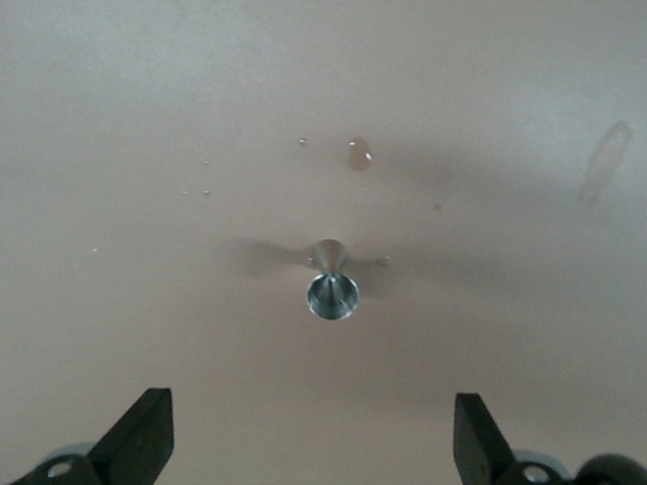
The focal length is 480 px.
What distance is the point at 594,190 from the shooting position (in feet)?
1.77

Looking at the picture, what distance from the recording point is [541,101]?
1.666 ft

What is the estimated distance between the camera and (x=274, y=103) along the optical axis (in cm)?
50.4

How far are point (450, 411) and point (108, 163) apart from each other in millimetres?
510

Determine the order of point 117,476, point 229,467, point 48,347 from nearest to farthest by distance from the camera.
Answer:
point 117,476 < point 48,347 < point 229,467

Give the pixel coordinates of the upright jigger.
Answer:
(332, 285)

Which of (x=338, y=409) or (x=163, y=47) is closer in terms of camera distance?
(x=163, y=47)

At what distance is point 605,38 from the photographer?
490 mm

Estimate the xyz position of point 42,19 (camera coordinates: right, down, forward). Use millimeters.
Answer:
(-277, -221, 476)

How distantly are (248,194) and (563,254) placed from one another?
377mm

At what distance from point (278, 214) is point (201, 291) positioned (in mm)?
130

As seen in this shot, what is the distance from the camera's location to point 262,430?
62.1cm

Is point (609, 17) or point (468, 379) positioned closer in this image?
point (609, 17)

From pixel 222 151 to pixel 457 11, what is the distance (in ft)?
0.93

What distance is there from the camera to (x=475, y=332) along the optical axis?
0.59 m

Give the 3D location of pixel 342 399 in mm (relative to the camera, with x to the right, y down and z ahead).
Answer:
(25, 199, 610)

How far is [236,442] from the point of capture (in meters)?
0.63

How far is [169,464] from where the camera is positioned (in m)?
0.64
